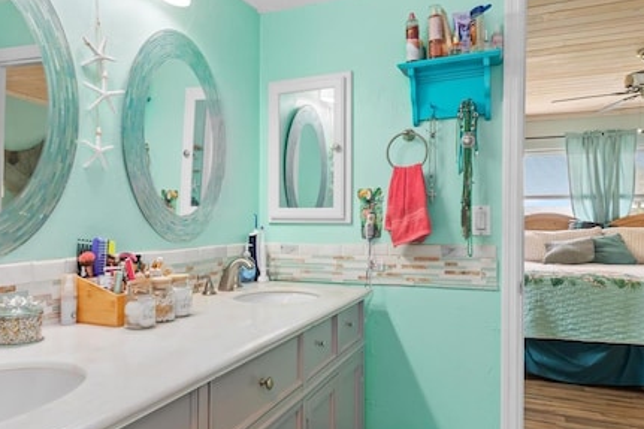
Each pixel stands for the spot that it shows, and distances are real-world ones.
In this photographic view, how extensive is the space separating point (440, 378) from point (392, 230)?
652mm

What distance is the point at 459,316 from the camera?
2.08 metres

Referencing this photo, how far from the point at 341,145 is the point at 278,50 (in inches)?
23.4

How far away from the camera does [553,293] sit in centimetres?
383

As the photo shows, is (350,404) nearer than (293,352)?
No

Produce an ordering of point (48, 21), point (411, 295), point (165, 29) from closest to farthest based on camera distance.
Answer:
point (48, 21) < point (165, 29) < point (411, 295)

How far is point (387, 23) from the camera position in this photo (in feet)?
7.20

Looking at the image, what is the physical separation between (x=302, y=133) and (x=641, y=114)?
503 cm

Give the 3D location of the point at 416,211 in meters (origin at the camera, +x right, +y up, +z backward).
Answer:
(0.38, 0.01, -2.07)

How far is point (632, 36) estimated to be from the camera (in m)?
3.52

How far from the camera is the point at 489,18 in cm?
205

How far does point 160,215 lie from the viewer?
1728 mm

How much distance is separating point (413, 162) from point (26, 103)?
1.49 meters

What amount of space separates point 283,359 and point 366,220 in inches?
38.2

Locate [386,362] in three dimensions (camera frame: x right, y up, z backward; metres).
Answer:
(0.28, -0.65, -2.18)

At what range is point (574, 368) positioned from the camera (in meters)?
3.80

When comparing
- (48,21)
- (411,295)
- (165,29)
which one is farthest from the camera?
(411,295)

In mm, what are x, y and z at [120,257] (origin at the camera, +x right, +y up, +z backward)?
(-621, -133, -1454)

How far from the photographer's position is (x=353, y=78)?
7.39ft

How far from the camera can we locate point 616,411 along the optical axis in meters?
3.31

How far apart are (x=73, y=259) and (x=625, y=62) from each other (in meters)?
4.34

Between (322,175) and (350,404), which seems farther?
(322,175)
